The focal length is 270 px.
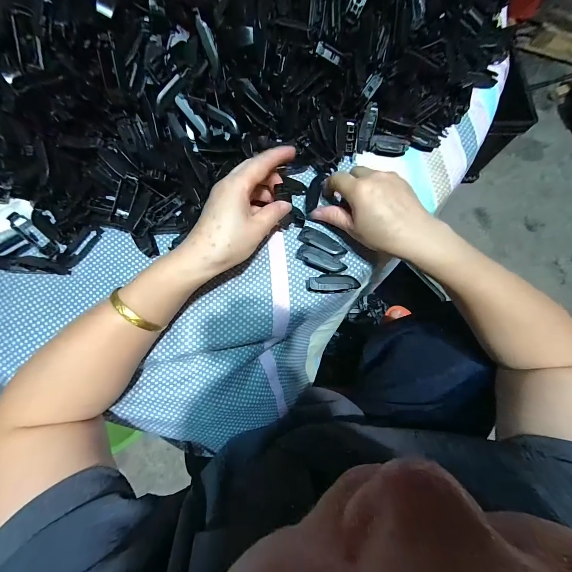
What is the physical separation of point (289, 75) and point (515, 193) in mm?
1481

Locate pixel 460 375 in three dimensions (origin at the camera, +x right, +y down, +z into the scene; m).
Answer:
(0.212, 0.108, 0.330)

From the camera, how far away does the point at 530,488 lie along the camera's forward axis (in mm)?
188

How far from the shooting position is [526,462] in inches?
7.94

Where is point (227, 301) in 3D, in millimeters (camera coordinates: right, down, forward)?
(-63, 17, 294)

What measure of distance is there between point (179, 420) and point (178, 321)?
0.123 meters

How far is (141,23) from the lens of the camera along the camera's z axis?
0.263m

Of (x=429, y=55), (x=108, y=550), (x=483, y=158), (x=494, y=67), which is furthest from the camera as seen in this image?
(x=483, y=158)

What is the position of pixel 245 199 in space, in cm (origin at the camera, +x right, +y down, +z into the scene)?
(-3.4, -7.3, 22.8)

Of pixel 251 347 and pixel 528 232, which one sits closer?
pixel 251 347

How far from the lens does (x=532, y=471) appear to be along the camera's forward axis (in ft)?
0.638

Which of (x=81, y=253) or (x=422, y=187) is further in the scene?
(x=422, y=187)

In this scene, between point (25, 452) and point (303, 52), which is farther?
point (303, 52)

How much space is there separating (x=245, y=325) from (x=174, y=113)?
0.738 ft

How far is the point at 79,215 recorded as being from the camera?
295 millimetres

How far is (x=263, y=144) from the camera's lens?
0.302 metres

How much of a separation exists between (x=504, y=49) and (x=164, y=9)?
438 mm

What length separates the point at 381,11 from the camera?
0.298 meters

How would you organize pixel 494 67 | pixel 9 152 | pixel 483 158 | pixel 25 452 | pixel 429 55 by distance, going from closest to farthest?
pixel 25 452 < pixel 9 152 < pixel 429 55 < pixel 494 67 < pixel 483 158

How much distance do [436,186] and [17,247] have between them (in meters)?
0.493

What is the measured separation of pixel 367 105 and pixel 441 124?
0.098 meters

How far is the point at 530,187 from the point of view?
131.5cm

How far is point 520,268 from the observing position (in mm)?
1171
